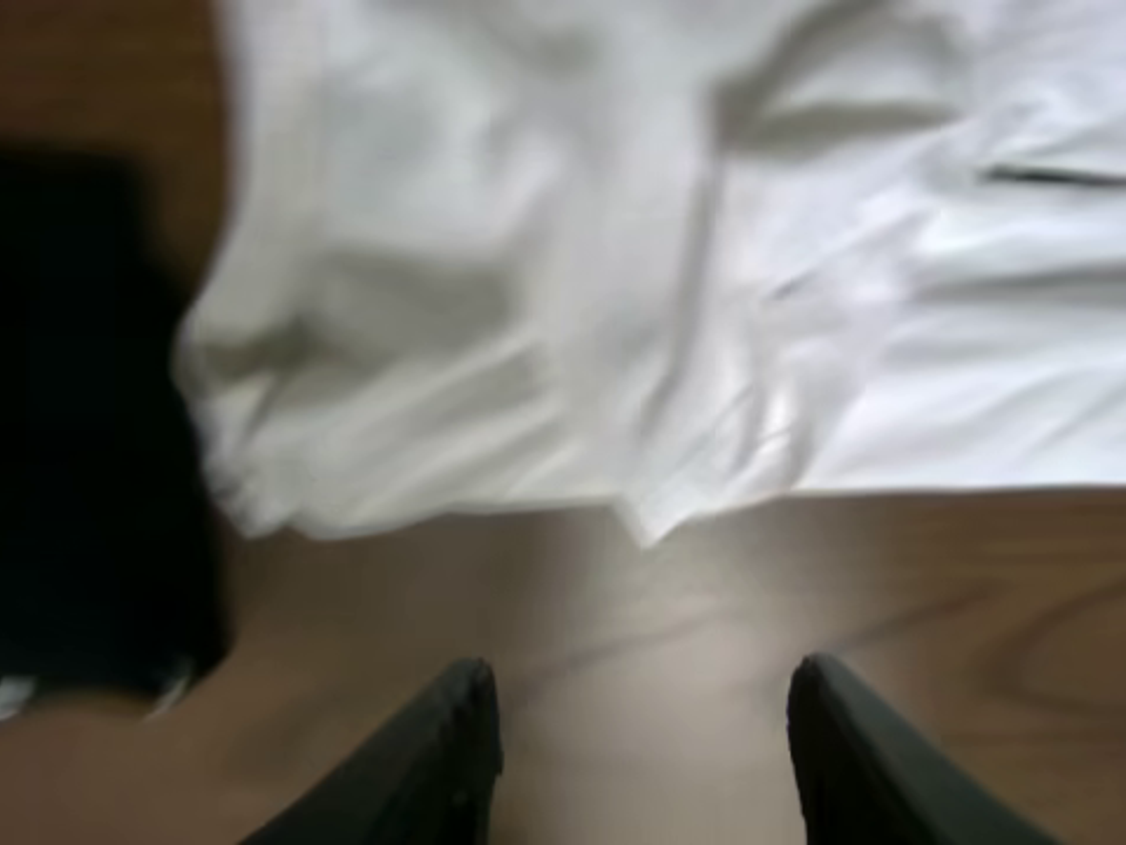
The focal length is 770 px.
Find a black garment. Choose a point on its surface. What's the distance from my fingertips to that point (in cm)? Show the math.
Where the fingertips would meet: at (638, 692), depth ≈ 9.5 cm
Black garment: at (8, 423), depth ≈ 21.8 cm
Forward = object depth - fingertip depth = 21.8 - 9.5 = 12.3 cm
Right of the fingertips ≈ -18.4 cm
Down from the fingertips ≈ -3.3 cm
Straight-line distance = √(forward² + right² + down²) = √(12.3² + (-18.4)² + (-3.3)²) = 22.4 cm
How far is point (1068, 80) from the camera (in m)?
0.240
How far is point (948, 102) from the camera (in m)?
0.240
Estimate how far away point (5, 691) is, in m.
0.233
